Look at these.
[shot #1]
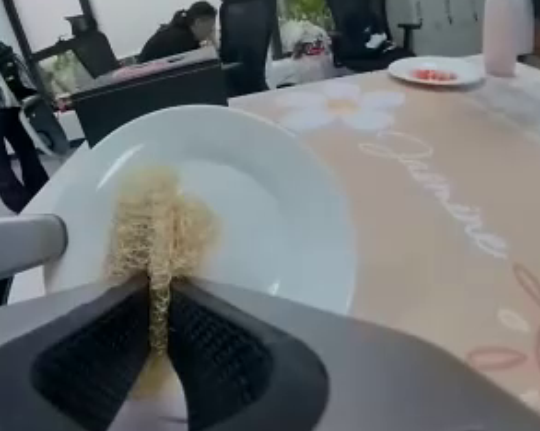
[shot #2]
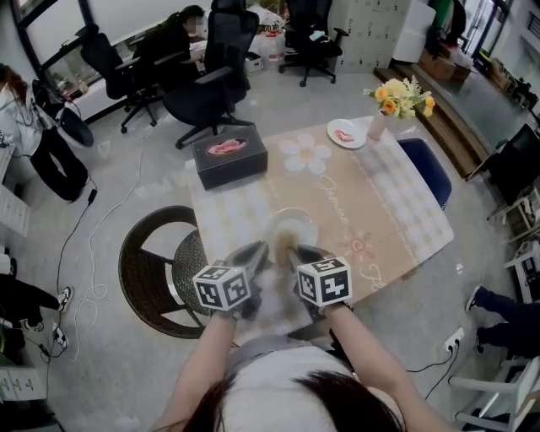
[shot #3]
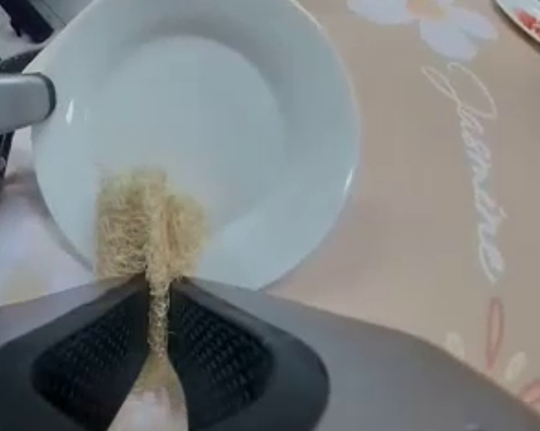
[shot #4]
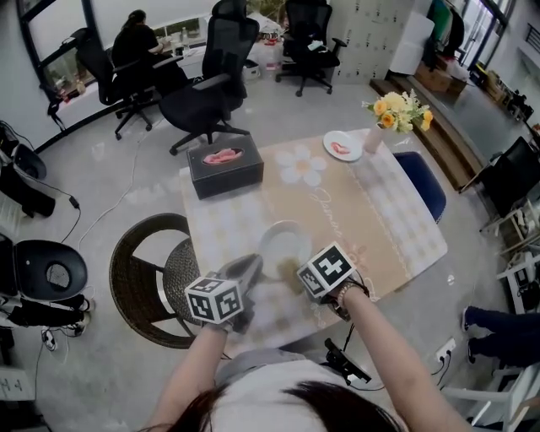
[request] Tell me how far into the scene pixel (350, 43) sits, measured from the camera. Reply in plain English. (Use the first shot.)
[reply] It's roughly 186.4 cm from the lens.
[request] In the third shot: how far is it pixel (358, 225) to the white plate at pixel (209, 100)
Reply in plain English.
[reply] Looks like 10.3 cm.
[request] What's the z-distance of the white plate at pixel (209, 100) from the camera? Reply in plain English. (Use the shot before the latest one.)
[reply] Depth: 11.5 cm.
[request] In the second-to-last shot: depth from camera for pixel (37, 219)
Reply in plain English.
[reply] It's roughly 13.6 cm from the lens.
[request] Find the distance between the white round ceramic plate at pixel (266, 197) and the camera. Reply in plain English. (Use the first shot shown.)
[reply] I'd estimate 13.6 cm.
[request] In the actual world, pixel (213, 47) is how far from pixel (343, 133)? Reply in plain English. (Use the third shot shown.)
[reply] Close to 6.7 cm.
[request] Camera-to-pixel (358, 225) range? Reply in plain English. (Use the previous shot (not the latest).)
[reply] About 16.2 cm from the camera.
